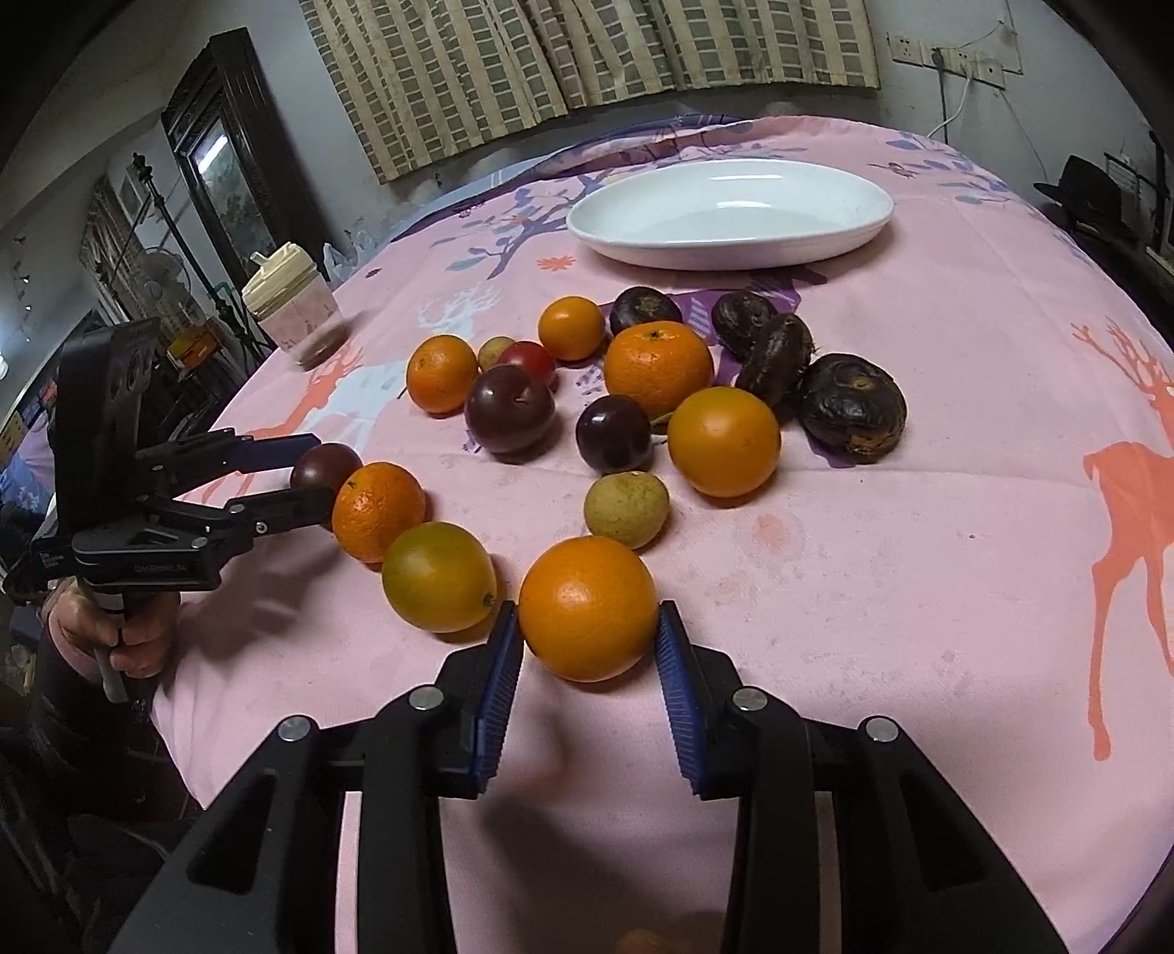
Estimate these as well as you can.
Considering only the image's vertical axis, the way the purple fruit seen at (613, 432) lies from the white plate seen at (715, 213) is down.
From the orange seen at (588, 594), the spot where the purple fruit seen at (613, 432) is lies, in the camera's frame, 9 mm to the right, 46 mm up and 52 mm forward.
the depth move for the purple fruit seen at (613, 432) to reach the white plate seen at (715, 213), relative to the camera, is farther
